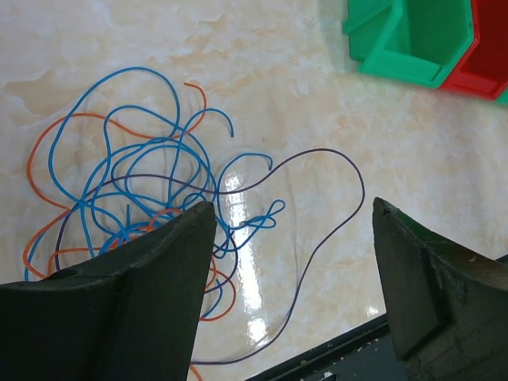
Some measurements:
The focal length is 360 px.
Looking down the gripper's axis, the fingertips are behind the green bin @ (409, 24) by 34.5 cm.
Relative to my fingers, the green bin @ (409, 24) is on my right.
